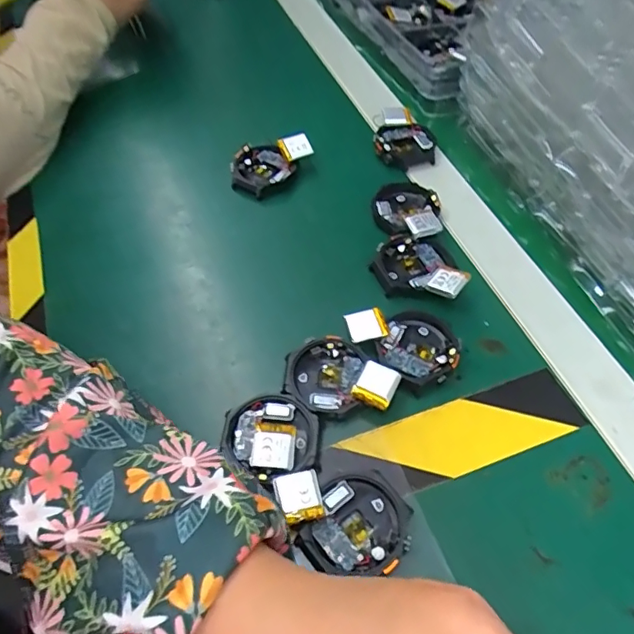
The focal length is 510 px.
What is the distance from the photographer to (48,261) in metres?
0.370

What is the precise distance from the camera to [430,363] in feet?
1.002

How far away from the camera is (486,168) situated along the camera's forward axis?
441 millimetres

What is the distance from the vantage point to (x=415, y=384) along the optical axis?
0.957ft

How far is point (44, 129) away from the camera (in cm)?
42.0

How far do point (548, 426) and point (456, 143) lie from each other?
30.5cm

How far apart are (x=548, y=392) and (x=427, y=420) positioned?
0.247 ft

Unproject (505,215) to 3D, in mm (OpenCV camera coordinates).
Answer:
(159, -86, 429)

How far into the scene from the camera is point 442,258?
0.351 meters

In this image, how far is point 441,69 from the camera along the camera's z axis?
1.544 feet

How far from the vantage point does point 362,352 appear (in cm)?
30.6

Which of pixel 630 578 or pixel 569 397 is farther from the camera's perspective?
pixel 569 397

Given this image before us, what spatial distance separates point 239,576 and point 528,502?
16.6cm

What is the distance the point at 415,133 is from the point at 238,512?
1.204 ft

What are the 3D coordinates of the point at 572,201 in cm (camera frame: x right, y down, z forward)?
(17.2, -7.8, 34.3)

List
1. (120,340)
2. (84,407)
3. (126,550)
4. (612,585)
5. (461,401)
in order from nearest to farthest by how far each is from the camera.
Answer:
(126,550)
(84,407)
(612,585)
(461,401)
(120,340)

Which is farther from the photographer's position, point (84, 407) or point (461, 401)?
point (461, 401)

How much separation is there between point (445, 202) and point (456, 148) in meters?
0.133

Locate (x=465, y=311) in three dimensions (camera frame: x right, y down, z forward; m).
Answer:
(0.095, -0.004, 0.327)

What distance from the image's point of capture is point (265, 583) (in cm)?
16.9

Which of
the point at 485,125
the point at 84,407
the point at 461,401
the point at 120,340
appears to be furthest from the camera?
the point at 485,125

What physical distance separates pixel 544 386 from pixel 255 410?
0.561 ft

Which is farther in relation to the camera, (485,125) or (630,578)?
(485,125)
